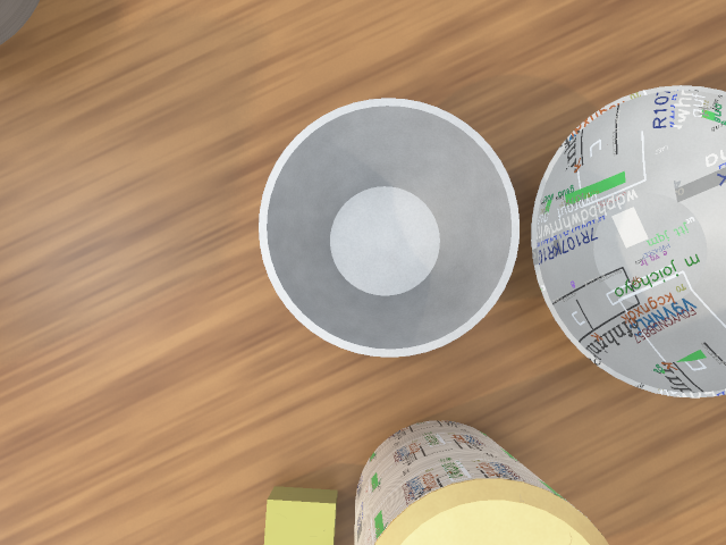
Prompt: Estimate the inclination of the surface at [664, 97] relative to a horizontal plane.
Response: about 62°

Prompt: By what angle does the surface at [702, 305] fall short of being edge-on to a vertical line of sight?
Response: about 50°

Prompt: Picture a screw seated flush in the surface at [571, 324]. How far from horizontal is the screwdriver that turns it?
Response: about 34°

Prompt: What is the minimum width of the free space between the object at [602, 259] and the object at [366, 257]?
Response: about 1 centimeter

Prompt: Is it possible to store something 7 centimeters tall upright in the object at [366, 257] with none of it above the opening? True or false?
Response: false

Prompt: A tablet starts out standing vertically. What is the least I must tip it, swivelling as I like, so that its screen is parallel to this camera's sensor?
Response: about 85°

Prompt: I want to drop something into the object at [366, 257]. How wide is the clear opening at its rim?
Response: about 8 centimeters

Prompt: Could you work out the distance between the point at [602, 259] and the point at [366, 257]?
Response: about 10 centimeters

